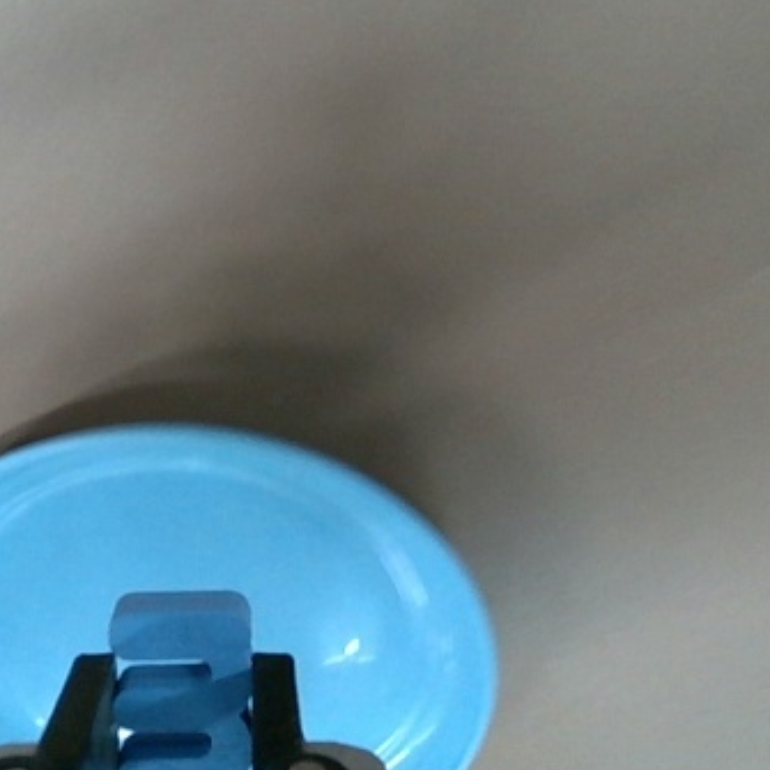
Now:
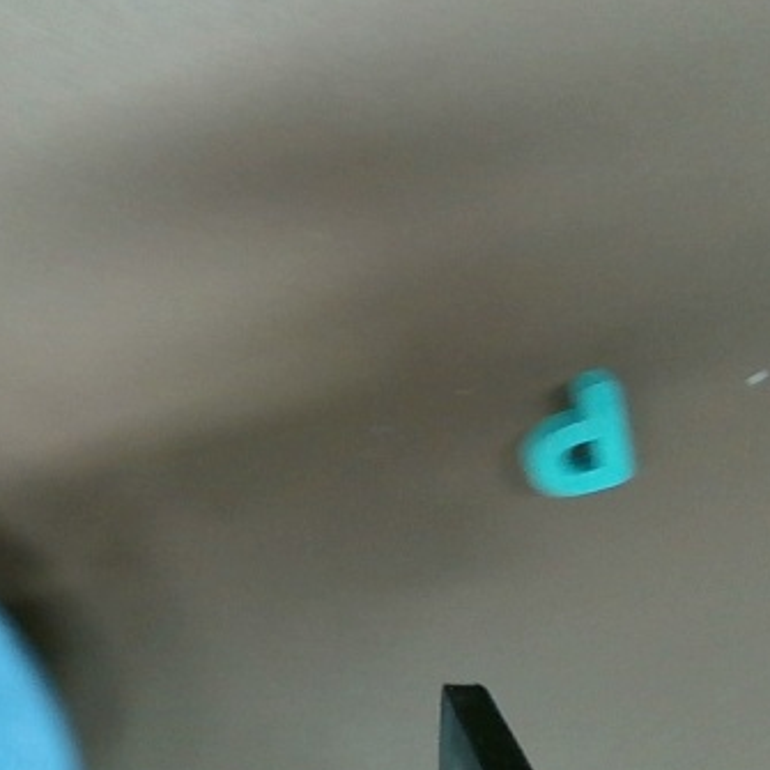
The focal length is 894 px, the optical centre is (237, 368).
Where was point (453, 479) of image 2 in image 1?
out of view
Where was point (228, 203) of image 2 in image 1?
[608, 61]
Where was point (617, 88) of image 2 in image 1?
out of view
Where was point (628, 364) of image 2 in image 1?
out of view
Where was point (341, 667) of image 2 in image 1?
[710, 509]
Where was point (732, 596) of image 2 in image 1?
out of view
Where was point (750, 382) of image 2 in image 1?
out of view
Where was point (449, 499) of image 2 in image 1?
out of view
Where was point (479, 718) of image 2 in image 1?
on the gripper
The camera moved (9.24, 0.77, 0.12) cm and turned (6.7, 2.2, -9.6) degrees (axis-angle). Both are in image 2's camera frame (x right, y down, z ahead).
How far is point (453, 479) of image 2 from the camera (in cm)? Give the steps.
In image 1: out of view, so can't triangulate
Depth by eye: about 24.8 cm
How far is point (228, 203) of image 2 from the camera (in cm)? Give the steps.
In image 1: (608, 61)
Lens distortion: small
Corrected for the turn = (608, 61) rotated by (-6.7, -2.2, 9.6) degrees = (594, 237)
Parallax in x = 594 - 228 = 366 px
Pixels from centre = 594 - 237 = 357 px
Depth = (focal length * move right - pixels from centre * move ahead) / parallax = (894 * 9.24 - 357 * 0.12) / 366 = (8260.56 - 42.84) / 366 = 8217.72 / 366 = 22.5 cm
